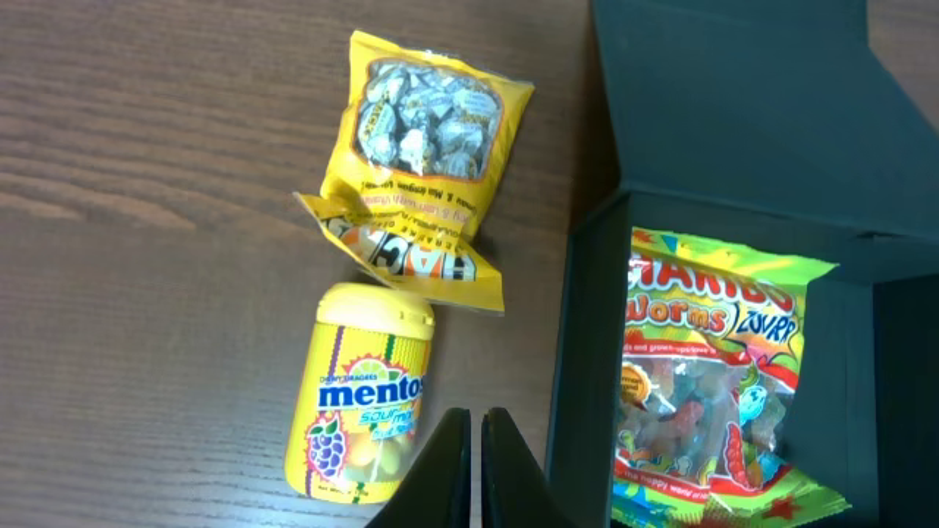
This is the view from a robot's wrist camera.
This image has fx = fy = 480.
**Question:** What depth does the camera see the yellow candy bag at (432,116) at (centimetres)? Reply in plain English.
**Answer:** From the viewpoint of this photo, the yellow candy bag at (432,116) is 25.6 centimetres away.

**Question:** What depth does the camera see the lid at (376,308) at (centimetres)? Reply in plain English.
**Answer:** From the viewpoint of this photo, the lid at (376,308) is 21.1 centimetres away.

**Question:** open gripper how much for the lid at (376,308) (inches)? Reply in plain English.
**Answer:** A gripper closing on the lid at (376,308) needs an opening of about 0.8 inches.

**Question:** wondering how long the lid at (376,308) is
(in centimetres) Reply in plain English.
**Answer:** The estimate for the length of the lid at (376,308) is 5.2 centimetres.

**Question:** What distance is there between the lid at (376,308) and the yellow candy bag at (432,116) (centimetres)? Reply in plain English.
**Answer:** Measured in 3D, the distance from the lid at (376,308) to the yellow candy bag at (432,116) is 11.1 centimetres.

